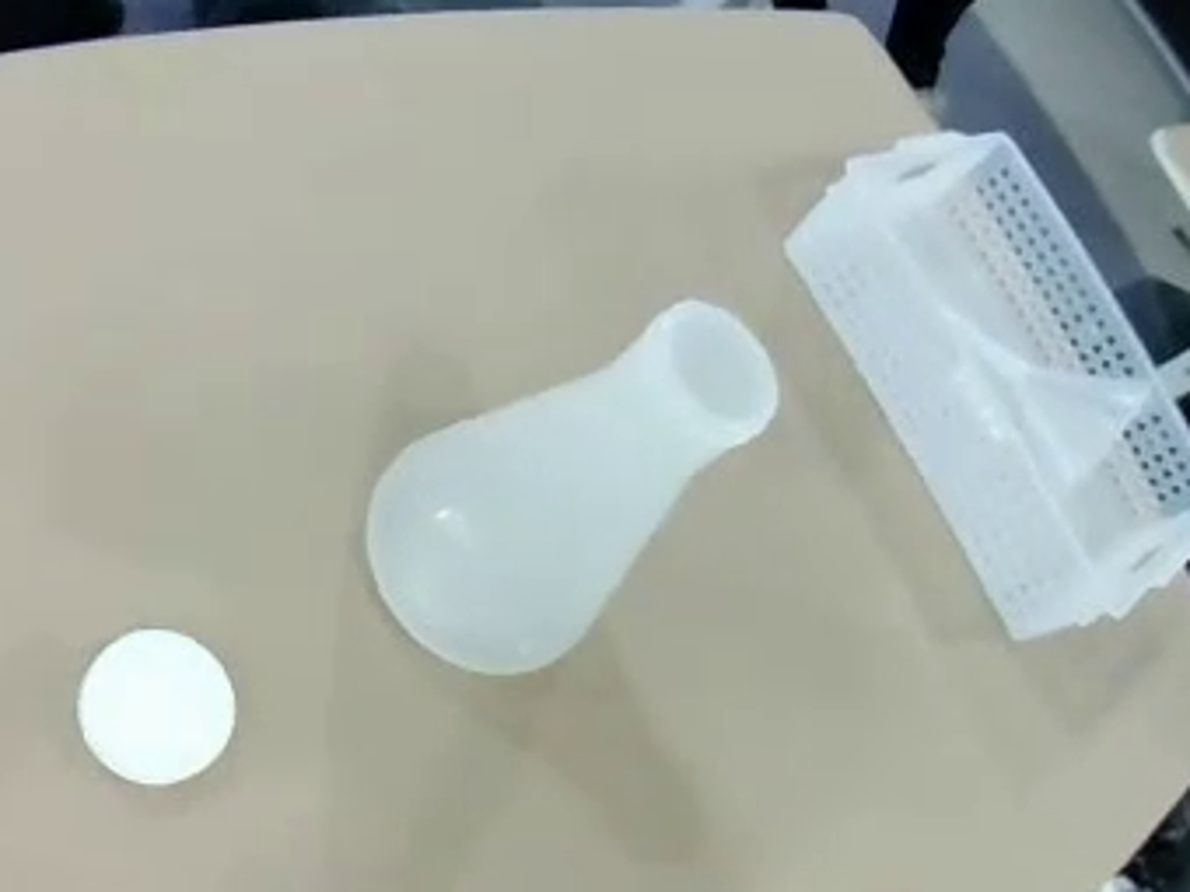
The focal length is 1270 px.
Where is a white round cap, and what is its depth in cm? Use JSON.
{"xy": [152, 690], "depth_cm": 42.1}
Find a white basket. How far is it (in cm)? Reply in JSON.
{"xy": [1093, 473], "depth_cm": 76.3}
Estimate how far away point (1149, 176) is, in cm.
328.3
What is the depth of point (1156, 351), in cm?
202.0
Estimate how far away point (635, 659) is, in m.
0.539
